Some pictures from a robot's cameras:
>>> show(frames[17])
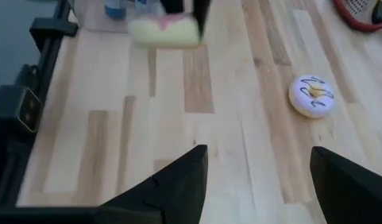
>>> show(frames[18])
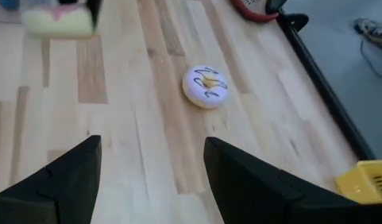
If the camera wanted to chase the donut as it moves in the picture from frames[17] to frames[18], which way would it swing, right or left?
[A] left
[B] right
A

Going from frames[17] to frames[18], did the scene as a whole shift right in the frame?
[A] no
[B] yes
A

